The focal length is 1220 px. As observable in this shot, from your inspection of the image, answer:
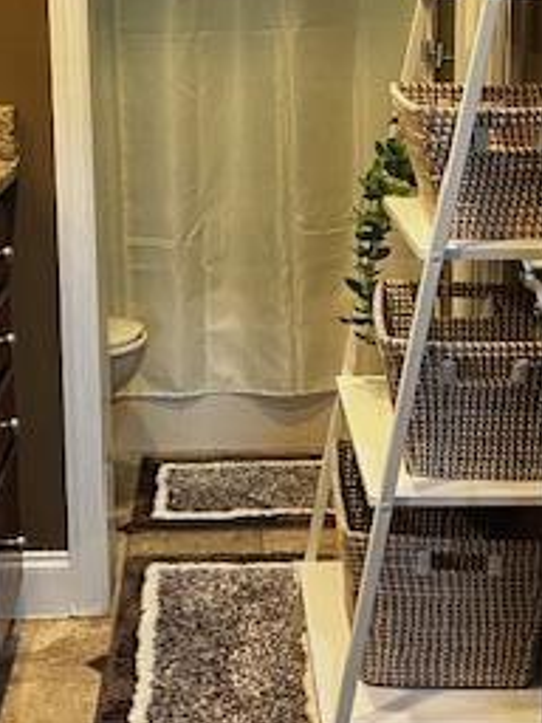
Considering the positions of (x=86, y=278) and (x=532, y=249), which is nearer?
(x=532, y=249)

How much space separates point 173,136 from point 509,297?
1.33 metres

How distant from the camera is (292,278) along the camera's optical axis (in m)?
3.27

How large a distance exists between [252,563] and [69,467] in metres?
0.54

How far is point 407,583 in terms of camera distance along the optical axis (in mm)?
2073

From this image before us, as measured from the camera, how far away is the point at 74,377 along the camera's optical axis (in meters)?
2.50

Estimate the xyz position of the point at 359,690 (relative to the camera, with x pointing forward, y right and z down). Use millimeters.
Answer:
(2110, 143, 532)

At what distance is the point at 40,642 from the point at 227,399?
39.9 inches

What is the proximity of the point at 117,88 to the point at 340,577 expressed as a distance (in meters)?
1.37

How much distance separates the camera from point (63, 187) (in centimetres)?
239

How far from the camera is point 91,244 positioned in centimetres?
244

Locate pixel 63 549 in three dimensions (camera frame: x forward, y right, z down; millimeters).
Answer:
(2619, -436, 386)

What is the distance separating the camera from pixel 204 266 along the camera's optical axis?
3.27 metres

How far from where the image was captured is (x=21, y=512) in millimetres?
2576

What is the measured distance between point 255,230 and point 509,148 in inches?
58.5

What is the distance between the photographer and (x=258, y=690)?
7.82 feet

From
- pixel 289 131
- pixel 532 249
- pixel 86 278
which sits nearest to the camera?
pixel 532 249

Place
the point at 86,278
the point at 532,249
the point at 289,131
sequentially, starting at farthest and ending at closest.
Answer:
the point at 289,131, the point at 86,278, the point at 532,249

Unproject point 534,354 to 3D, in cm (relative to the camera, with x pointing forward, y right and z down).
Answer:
(192, 41, -2)

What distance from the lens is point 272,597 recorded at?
8.89 ft

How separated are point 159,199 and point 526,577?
5.07ft
